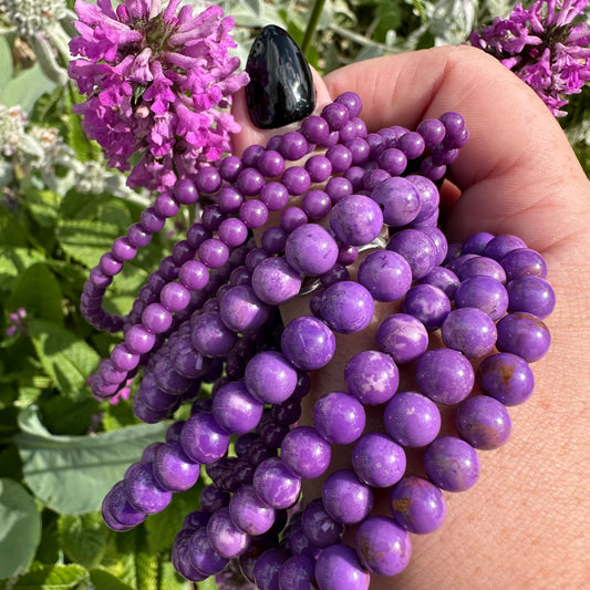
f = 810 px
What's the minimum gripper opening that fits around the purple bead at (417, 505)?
1.0cm
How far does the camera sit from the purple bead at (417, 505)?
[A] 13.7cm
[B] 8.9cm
[A] 13.7cm
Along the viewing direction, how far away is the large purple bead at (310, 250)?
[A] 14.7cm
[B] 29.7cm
[A] 14.7cm
